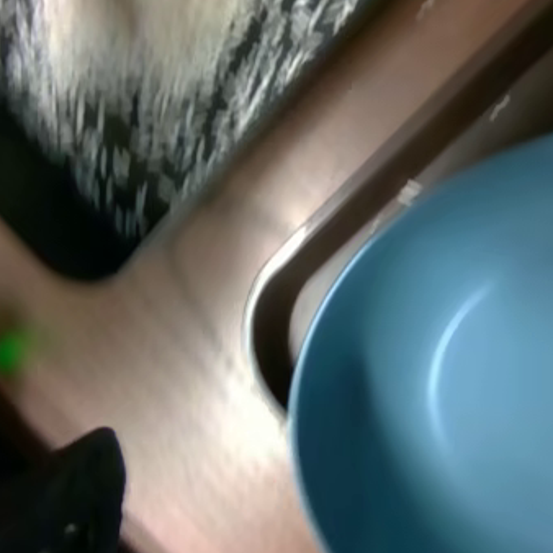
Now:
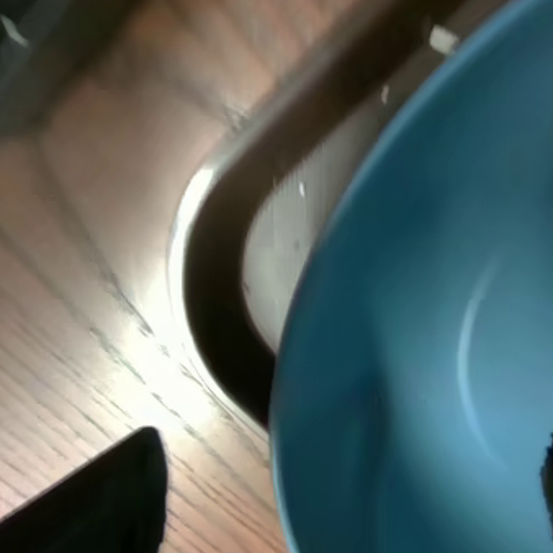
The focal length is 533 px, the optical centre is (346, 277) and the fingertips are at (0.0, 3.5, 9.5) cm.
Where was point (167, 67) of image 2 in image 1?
[248, 204]
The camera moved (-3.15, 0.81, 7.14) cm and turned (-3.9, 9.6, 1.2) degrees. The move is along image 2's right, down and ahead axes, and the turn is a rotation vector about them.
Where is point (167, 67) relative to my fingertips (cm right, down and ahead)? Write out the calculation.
Same point in image 1: (248, 204)
Lens distortion: small
With the camera's turn undone = (248, 204) rotated by (3.9, -9.6, -1.2) degrees = (148, 165)
Shift in y = 165 - 67 = 98 px
Pixels from centre = 165 - 277 = -112 px
Depth = (focal length * move down - pixels from centre * move ahead) / shift = (533 * 0.81 - (-112) * 7.14) / 98 = (431.73 - (-799.68)) / 98 = 1231.41 / 98 = 12.6 cm
Right of the camera = (x - centre x) * depth / focal length = (167 - 346) * 12.6 / 533 = -4.2 cm
Down from the camera = (y - centre y) * depth / focal length = (67 - 277) * 12.6 / 533 = -5.0 cm
Offset = (right, down, depth) - fingertips = (-4.2, -5.0, 12.6) - (0.0, 3.5, 9.5) = (-4.2, -8.5, 3.1) cm
Would the fingertips close on that exact spot? no
